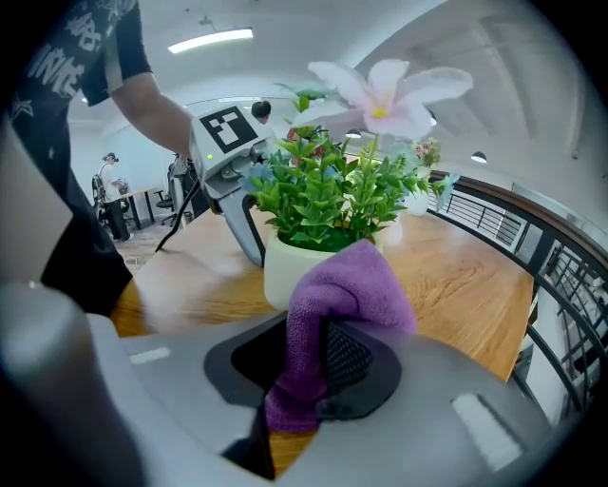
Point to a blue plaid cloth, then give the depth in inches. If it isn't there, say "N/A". N/A
